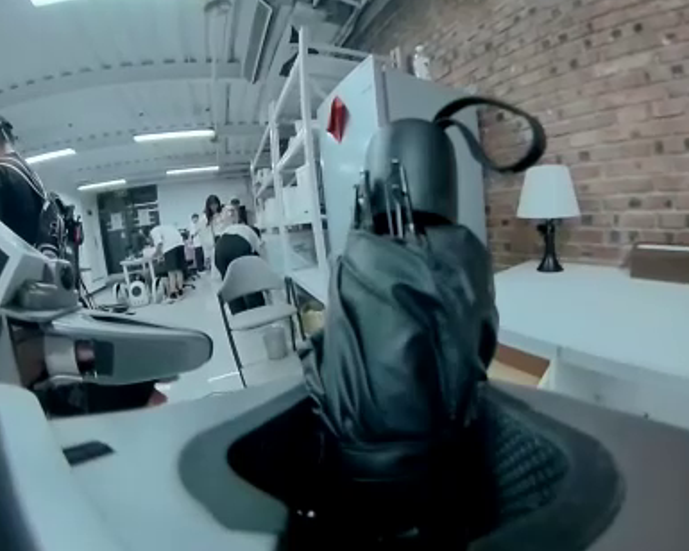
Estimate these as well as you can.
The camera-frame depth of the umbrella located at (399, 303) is 8 cm.
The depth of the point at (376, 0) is 141 cm.
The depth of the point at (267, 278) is 204 cm.
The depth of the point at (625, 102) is 46 cm.
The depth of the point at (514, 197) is 96 cm.
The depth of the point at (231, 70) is 250 cm.
